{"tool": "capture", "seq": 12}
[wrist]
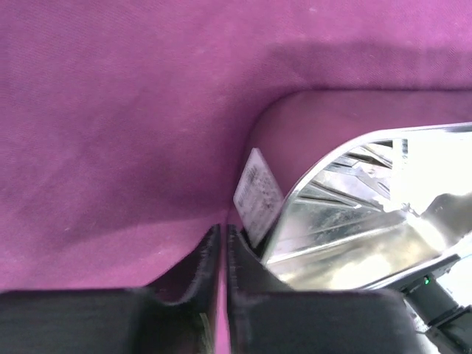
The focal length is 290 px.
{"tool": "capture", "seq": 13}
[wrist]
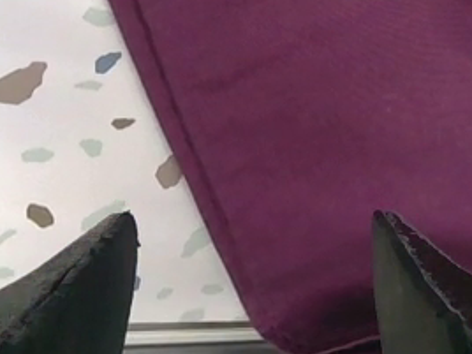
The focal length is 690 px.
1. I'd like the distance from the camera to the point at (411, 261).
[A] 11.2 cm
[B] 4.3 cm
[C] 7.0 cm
A
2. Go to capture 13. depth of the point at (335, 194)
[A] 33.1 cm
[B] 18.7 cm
A
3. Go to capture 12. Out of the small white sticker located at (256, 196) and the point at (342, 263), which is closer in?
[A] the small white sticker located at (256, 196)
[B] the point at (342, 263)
A
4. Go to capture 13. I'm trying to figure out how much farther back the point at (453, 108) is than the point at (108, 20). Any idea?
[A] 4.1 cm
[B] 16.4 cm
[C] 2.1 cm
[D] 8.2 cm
D
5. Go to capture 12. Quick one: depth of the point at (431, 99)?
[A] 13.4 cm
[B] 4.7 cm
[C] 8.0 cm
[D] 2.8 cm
A
